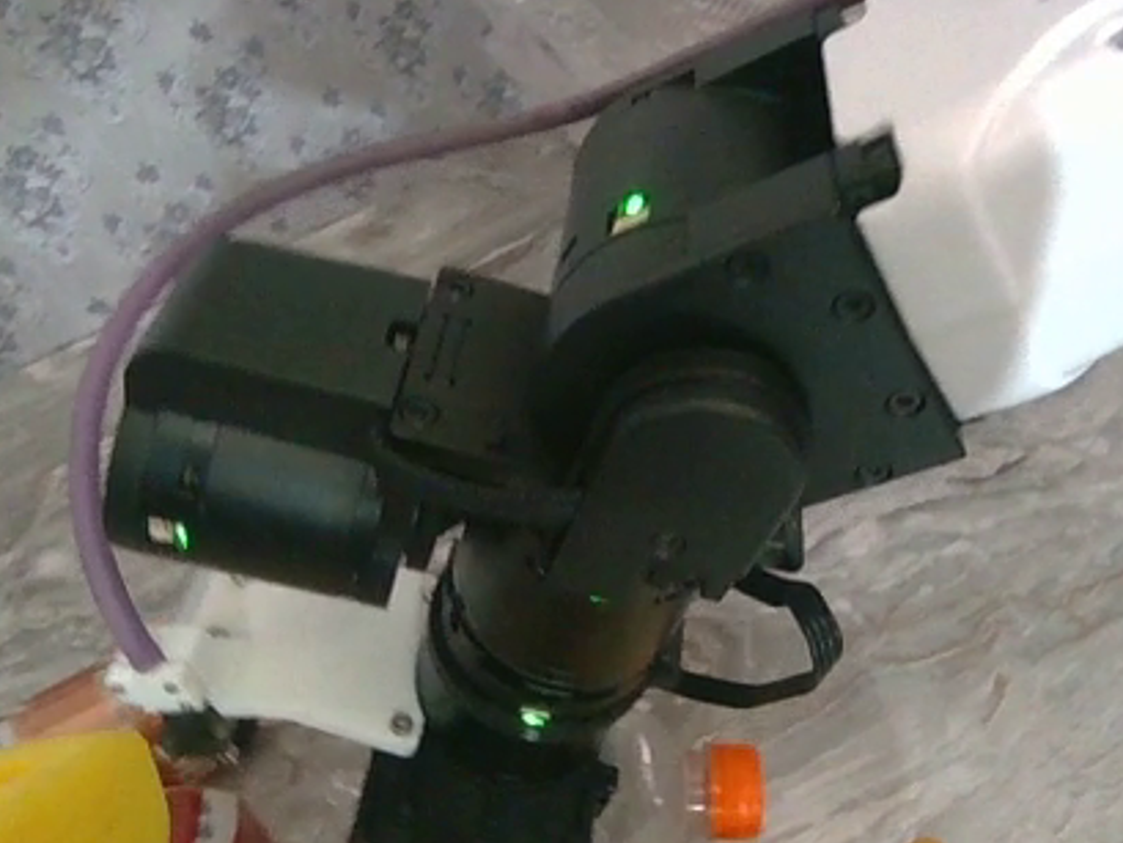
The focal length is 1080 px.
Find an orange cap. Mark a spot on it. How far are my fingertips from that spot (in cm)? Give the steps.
Where the fingertips would meet: pixel (695, 794), depth: about 9.3 cm
Orange cap: pixel (731, 764), depth: about 34.9 cm
Ahead = object depth - fingertip depth = 34.9 - 9.3 = 25.6 cm
Right of the fingertips: about 1.5 cm
Down from the fingertips: about 8.7 cm
Total distance = sqrt(ahead^2 + right^2 + down^2) = sqrt(25.6^2 + 1.5^2 + 8.7^2) = 27.1 cm
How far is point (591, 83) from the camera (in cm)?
39.3
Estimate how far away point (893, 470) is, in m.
0.190
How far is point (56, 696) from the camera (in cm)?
38.4
